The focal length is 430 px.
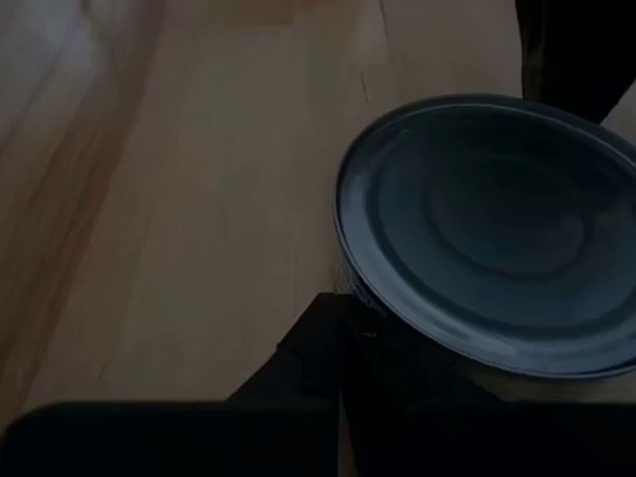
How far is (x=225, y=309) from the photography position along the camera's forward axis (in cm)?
12.8

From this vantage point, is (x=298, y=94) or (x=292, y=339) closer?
(x=292, y=339)

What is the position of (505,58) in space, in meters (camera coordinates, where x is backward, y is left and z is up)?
(-0.199, -0.086, 0.083)

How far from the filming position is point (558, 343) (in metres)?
0.09

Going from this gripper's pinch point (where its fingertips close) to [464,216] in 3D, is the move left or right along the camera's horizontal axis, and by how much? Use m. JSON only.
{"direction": "right", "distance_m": 0.030}

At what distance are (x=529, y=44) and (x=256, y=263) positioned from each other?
0.10 metres

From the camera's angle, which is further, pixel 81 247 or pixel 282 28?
pixel 282 28

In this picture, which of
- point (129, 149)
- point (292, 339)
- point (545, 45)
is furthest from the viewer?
point (129, 149)

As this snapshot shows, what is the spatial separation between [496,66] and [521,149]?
9.8 cm

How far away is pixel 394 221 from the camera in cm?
10.8

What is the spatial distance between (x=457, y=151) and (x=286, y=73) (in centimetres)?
10.7

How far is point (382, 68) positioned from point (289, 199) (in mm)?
88

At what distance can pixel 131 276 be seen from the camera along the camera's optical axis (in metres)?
0.14

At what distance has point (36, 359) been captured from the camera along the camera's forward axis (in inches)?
4.70

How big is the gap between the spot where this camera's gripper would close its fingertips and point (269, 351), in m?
0.03

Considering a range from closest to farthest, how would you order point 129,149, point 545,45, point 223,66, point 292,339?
point 292,339, point 545,45, point 129,149, point 223,66

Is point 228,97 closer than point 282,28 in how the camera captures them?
Yes

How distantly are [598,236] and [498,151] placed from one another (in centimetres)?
3.3

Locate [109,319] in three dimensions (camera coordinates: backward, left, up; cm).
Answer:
(-12.7, 6.3, -2.5)

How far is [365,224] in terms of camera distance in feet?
0.35

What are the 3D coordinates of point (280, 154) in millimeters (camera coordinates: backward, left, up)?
(-166, 15, 32)

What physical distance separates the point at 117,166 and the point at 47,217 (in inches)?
1.24

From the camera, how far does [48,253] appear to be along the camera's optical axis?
141 mm

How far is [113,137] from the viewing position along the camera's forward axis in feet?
0.57

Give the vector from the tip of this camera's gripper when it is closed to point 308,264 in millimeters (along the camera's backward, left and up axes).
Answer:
(-27, 10, 12)

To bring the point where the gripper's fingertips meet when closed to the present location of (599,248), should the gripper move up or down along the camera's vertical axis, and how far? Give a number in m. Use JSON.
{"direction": "up", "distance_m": 0.018}

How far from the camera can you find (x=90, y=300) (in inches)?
5.14
